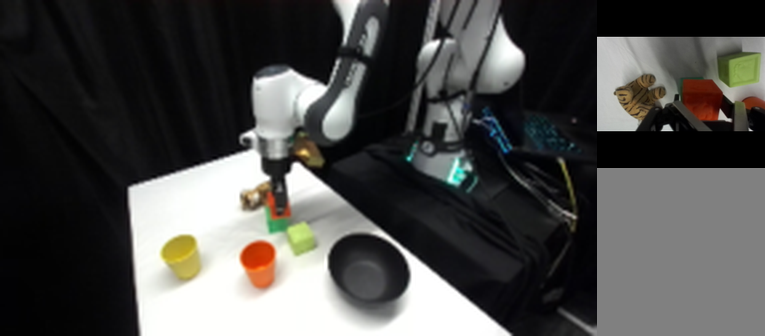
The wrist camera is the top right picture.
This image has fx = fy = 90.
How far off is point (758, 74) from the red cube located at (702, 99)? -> About 12.8 cm
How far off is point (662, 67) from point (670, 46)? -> About 5.1 cm
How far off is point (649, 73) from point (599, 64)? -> About 11.4 cm
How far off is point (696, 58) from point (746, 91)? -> About 15.6 cm
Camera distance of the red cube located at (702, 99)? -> About 12.1 cm
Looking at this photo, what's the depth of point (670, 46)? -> About 19.5 cm
